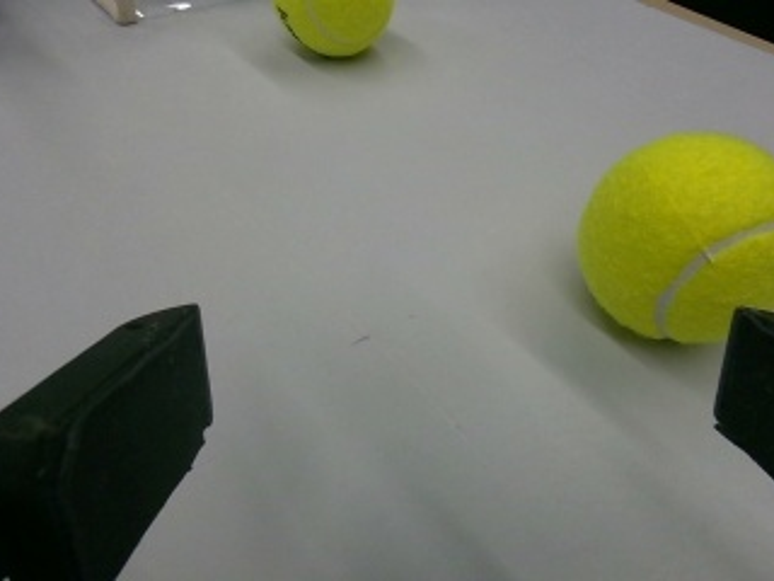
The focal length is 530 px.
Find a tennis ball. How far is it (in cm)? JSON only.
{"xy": [695, 226], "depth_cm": 13.9}
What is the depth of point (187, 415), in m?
0.081
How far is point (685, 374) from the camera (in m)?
0.175
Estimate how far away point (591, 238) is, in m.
0.163
